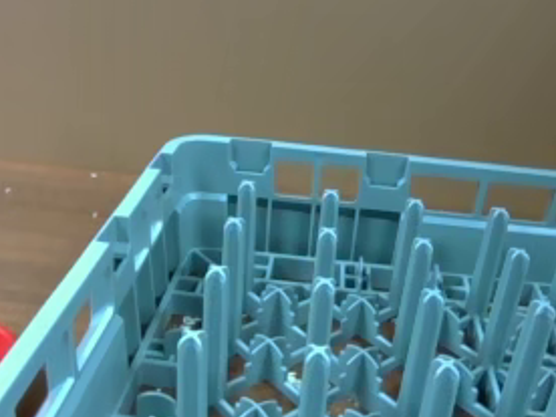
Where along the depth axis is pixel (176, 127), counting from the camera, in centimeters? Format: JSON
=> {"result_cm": 62}
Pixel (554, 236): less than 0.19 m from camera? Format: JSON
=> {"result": false}
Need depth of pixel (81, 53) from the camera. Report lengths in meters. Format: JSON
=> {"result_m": 0.60}
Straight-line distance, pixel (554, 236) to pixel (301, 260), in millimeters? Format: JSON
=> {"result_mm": 181}
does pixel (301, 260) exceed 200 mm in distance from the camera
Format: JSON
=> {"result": true}
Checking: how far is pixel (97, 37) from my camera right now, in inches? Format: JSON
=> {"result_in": 23}
